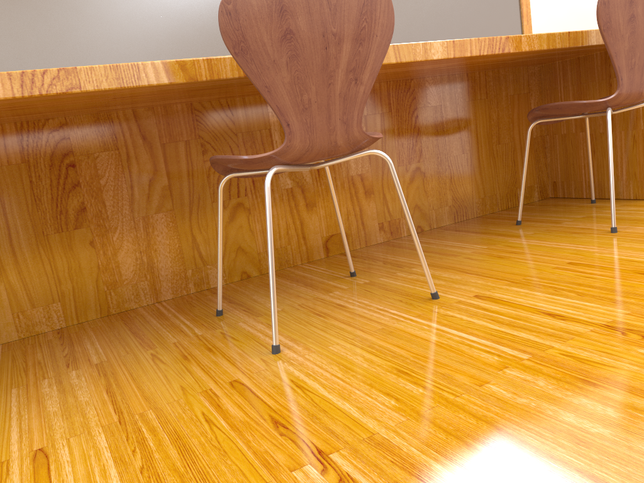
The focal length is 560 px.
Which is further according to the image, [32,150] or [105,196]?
[105,196]

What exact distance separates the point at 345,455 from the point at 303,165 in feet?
2.43

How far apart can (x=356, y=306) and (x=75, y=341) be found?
2.31 ft

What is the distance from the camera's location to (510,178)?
229 centimetres

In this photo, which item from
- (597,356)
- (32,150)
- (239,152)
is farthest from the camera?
(239,152)

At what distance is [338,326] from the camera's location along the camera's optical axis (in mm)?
1201

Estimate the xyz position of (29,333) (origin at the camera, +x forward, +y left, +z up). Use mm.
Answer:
(1492, 781, -246)

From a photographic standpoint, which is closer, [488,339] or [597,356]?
[597,356]

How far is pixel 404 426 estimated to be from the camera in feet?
2.50

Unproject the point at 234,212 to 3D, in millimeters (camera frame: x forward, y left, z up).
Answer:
(1737, 271, 89)

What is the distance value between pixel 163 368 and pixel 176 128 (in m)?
0.79

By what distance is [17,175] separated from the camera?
4.74ft

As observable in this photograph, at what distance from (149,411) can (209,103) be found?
40.0 inches

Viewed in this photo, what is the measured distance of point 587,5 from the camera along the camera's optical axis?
9.43 feet

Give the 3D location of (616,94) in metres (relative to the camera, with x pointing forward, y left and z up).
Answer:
(1.65, -0.87, 0.43)

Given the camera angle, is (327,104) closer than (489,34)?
Yes

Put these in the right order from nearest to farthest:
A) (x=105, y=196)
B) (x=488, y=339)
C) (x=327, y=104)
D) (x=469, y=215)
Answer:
(x=488, y=339)
(x=327, y=104)
(x=105, y=196)
(x=469, y=215)

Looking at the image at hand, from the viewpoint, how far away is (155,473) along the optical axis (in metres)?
0.74

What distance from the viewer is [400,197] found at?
1244mm

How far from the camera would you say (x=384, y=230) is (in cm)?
201

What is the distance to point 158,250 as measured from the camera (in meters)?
1.64

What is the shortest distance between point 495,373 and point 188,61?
867mm

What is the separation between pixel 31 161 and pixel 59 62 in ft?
0.93
